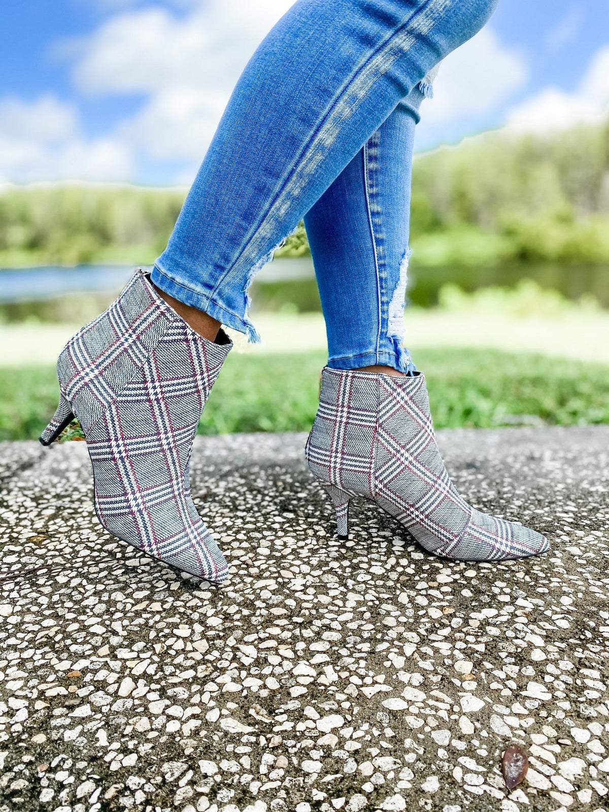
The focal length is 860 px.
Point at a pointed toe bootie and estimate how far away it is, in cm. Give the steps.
Pixel: (143, 422)
Opposite edges: (133, 276), (165, 561)
Apparent span = √((165 − 133)² + (561 − 276)²) = 287 px
Real span ≈ 26.0 cm
Distance from the camera = focal length × real span ÷ apparent span = 860 × 26.0 ÷ 287 = 77.9 cm
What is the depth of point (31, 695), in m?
0.682
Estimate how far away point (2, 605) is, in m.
0.795
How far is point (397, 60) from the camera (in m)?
0.712
